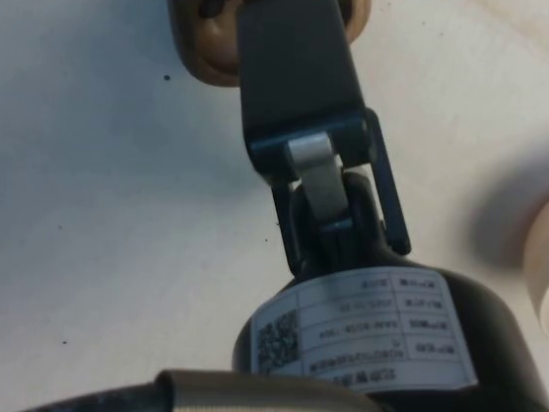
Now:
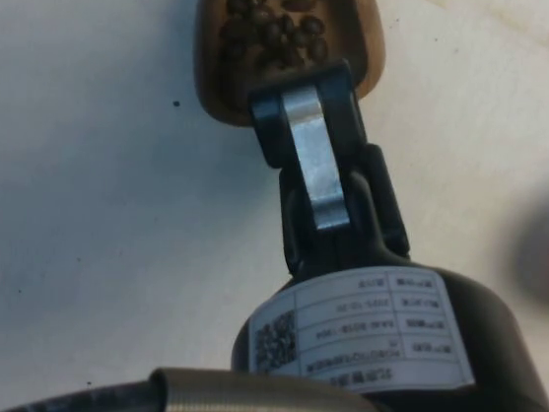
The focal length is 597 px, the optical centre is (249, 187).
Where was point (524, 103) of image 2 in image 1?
[498, 86]
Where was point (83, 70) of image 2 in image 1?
[71, 41]
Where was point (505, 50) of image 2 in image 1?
[486, 36]
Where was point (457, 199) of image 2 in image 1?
[428, 173]
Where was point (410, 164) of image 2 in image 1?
[388, 140]
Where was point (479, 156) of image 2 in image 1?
[452, 134]
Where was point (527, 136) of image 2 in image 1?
[498, 117]
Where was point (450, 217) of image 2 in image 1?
[420, 190]
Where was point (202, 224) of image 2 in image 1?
[184, 194]
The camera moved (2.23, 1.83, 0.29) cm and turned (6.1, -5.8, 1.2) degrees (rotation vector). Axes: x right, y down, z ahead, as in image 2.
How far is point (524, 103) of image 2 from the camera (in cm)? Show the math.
Match in image 1: (498, 86)
Lens distortion: small
Without the rotation = (498, 86) rotated by (-6.1, 5.8, -1.2) degrees = (567, 141)
Parallax in x = 567 − 524 = 43 px
Pixels from centre = 567 − 249 = 318 px
Depth = (focal length × move right − pixels from centre × move ahead) ÷ parallax = (597 × 2.23 − 318 × 0.29) ÷ 43 = (1331.31 − 92.22) ÷ 43 = 1239.09 ÷ 43 = 28.8 cm
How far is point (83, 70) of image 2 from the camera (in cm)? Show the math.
Match in image 1: (71, 41)
Lens distortion: small
Without the rotation = (71, 41) rotated by (-6.1, 5.8, -1.2) degrees = (136, 113)
Parallax in x = 136 − 83 = 53 px
Pixels from centre = 136 − 249 = -113 px
Depth = (focal length × move right − pixels from centre × move ahead) ÷ parallax = (597 × 2.23 − (-113) × 0.29) ÷ 53 = (1331.31 − (-32.77)) ÷ 53 = 1364.08 ÷ 53 = 25.7 cm
